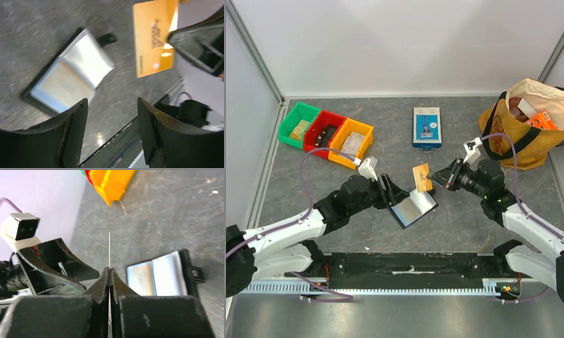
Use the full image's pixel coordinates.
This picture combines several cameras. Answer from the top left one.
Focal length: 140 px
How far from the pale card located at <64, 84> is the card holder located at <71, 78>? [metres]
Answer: 0.015m
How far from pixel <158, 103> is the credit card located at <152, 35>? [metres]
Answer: 0.393m
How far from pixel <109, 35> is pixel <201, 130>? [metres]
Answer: 0.250m
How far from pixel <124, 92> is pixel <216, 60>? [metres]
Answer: 0.220m
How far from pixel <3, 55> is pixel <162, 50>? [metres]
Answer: 0.205m
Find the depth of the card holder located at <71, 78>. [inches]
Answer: 9.4in
